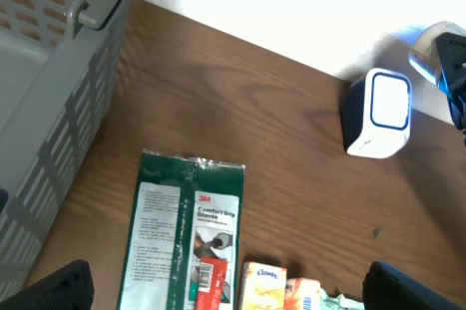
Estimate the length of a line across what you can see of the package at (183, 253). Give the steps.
Actual size: about 13.3 cm
Edge pixels: (128, 246), (237, 260)
Size in pixels = sqrt((237 - 128)^2 + (260 - 246)^2) = 110 px
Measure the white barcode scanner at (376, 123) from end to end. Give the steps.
Actual size: about 14.2 cm
Edge pixels: (376, 68), (376, 157)
Size in pixels = 157 - 68 = 89 px
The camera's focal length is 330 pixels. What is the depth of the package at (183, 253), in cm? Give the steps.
Distance = focal length * actual size / size in pixels = 330 * 13.3 / 110 = 39.9 cm
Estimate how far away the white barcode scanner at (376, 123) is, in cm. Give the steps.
Distance = focal length * actual size / size in pixels = 330 * 14.2 / 89 = 52.7 cm
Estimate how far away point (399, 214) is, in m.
0.520
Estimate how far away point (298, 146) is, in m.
0.511
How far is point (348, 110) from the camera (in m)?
0.536
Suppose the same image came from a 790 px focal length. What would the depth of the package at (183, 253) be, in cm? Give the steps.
Distance = focal length * actual size / size in pixels = 790 * 13.3 / 110 = 95.5 cm
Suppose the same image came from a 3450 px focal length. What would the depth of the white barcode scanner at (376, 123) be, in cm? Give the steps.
Distance = focal length * actual size / size in pixels = 3450 * 14.2 / 89 = 550.4 cm
